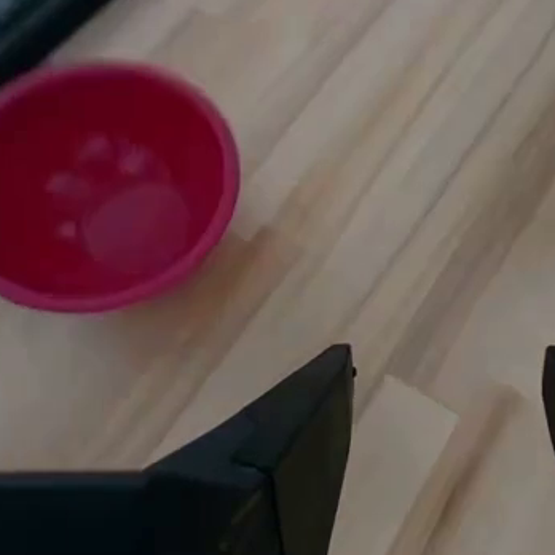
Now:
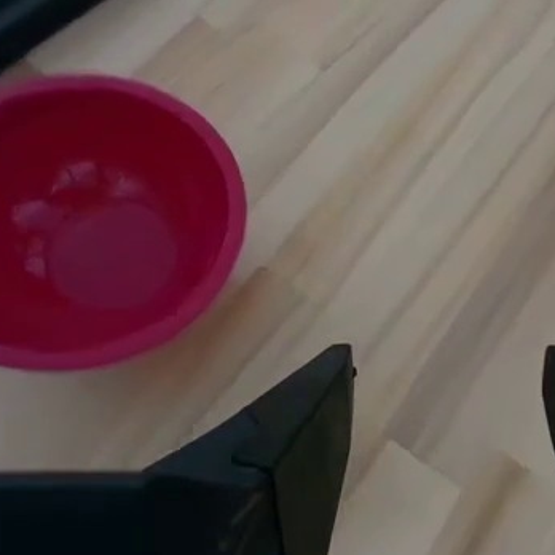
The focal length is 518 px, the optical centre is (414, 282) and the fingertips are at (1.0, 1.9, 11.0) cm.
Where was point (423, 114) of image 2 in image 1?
[405, 80]
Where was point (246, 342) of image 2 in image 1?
[254, 293]
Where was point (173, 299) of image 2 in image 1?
[181, 253]
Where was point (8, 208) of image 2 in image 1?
[42, 179]
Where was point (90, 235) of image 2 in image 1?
[111, 202]
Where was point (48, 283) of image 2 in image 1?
[79, 244]
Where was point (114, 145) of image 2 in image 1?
[128, 120]
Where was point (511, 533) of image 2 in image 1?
[509, 454]
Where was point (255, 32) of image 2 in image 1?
[249, 15]
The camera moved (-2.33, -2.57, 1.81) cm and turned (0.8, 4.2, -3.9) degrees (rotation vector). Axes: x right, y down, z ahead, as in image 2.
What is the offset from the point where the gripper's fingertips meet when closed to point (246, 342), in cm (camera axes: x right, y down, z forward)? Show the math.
In image 1: (254, 293)
Lens distortion: small
Without the rotation = (254, 293) rotated by (-0.8, -4.2, 3.9) degrees = (211, 288)
Disparity in y = 288 - 342 = -54 px
Pixels from centre = 288 - 282 = 6 px
Depth = (focal length · move down - pixels from centre · move ahead) / disparity = (518 · (-2.57) - 6 · 1.81) / (-54) = (-1331.26 - 10.86) / (-54) = -1342.12 / (-54) = 24.9 cm
Right of the camera = (x - centre x) · depth / focal length = (246 - 414) · 24.9 / 518 = -8.1 cm
Down from the camera = (y - centre y) · depth / focal length = (342 - 282) · 24.9 / 518 = 2.9 cm
From the fingertips = (right, down, depth) - fingertips = (-8.1, 2.9, 24.9) - (1.0, 1.9, 11.0) = (-9.1, 1.0, 13.9) cm
If I closed now, would that point be between the fingertips? no
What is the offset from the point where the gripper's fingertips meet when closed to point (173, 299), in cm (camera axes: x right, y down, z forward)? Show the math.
In image 1: (181, 253)
Lens distortion: small
Without the rotation = (181, 253) rotated by (-0.8, -4.2, 3.9) degrees = (136, 242)
Disparity in y = 242 - 299 = -57 px
Pixels from centre = 242 - 282 = -40 px
Depth = (focal length · move down - pixels from centre · move ahead) / disparity = (518 · (-2.57) - (-40) · 1.81) / (-57) = (-1331.26 - (-72.4)) / (-57) = -1258.86 / (-57) = 22.1 cm
Right of the camera = (x - centre x) · depth / focal length = (173 - 414) · 22.1 / 518 = -10.3 cm
Down from the camera = (y - centre y) · depth / focal length = (299 - 282) · 22.1 / 518 = 0.7 cm
From the fingertips = (right, down, depth) - fingertips = (-10.3, 0.7, 22.1) - (1.0, 1.9, 11.0) = (-11.3, -1.2, 11.1) cm
If I closed now, would that point be between the fingertips? no
